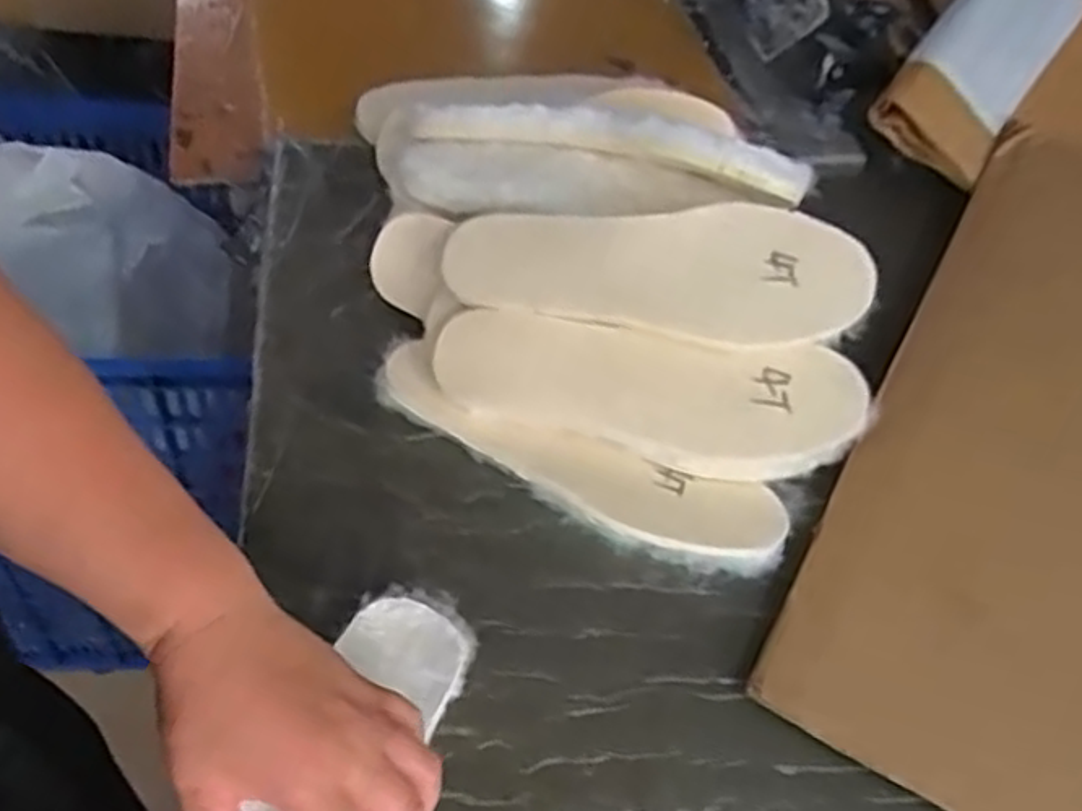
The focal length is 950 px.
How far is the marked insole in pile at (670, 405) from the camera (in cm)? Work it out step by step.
Opposite edges: (416, 347), (870, 400)
Actual size ≈ 27.8 cm
Size in pixels = √((870 − 416)² + (400 − 347)²) = 457 px
Distance = focal length × actual size / size in pixels = 950 × 27.8 / 457 = 57.8 cm
